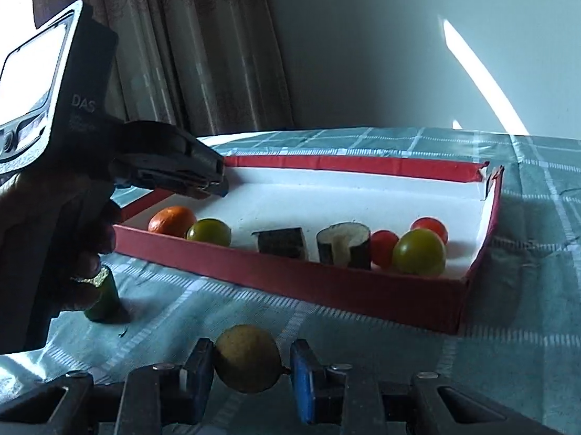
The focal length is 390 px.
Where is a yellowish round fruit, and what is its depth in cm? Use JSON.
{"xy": [246, 359], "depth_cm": 12.6}
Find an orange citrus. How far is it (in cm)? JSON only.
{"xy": [172, 220], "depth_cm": 32.6}
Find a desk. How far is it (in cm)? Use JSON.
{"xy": [571, 314], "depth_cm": 17.1}
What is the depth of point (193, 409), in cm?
9.2
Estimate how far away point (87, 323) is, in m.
0.269
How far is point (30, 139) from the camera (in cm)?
17.0
